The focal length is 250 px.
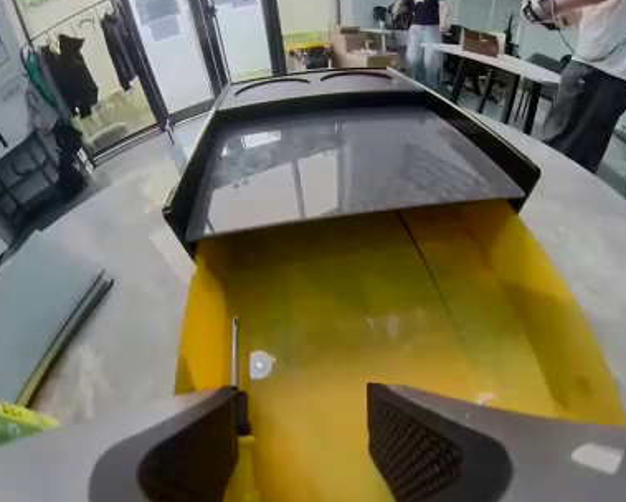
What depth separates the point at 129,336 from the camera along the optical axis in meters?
0.146

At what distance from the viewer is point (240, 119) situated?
0.201m

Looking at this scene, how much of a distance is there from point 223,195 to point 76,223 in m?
0.262

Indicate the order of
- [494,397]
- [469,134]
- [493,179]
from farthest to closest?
[469,134]
[493,179]
[494,397]

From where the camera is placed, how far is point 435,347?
0.129 metres

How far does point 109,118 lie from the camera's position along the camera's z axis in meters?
2.124

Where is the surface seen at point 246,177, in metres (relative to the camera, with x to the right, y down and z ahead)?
(-0.041, -0.046, 0.148)

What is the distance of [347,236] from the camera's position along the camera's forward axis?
18.4 centimetres

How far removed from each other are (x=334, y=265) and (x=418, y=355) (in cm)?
7.8

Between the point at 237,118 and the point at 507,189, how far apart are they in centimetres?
21.3

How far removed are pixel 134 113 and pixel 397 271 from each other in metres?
3.353

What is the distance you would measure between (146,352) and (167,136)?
3030mm

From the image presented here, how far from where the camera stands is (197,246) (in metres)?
0.128

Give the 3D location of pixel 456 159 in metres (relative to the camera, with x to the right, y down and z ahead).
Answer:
(0.095, -0.061, 0.148)

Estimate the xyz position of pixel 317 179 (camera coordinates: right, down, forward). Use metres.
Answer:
(0.003, -0.042, 0.141)

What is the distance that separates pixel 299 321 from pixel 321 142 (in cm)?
12.2

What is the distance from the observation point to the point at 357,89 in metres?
0.206

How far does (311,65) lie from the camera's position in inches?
102.45

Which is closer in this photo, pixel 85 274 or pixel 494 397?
pixel 494 397

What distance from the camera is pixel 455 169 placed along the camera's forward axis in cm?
14.0

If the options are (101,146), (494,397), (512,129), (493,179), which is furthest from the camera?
(101,146)

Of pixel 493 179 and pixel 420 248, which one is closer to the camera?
pixel 493 179

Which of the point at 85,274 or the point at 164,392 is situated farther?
the point at 85,274
